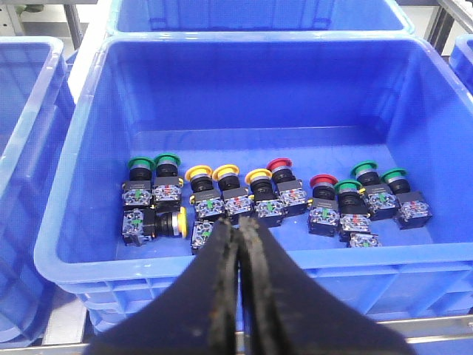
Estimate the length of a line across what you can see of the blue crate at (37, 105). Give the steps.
Actual size ≈ 34.4 cm
Edge pixels: (36, 37), (36, 337)
Apparent size = 337 − 37 = 300 px
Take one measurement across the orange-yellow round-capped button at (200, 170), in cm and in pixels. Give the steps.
Actual size ≈ 3.6 cm
Edge pixels: (185, 175), (211, 168)
Apparent size = √((211 − 185)² + (175 − 168)²) = 27 px
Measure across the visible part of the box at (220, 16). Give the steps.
Actual size ≈ 42.0 cm
Edge pixels: (109, 17), (406, 16)
Apparent size = √((406 − 109)² + (17 − 16)²) = 297 px
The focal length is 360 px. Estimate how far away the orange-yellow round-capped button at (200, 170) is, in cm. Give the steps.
Depth = focal length × actual size / apparent size = 360 × 3.6 / 27 = 48.0 cm
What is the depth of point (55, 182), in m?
0.307
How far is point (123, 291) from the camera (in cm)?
28.5
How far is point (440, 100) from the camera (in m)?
0.440
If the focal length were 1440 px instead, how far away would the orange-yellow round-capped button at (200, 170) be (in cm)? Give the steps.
Depth = focal length × actual size / apparent size = 1440 × 3.6 / 27 = 192.0 cm
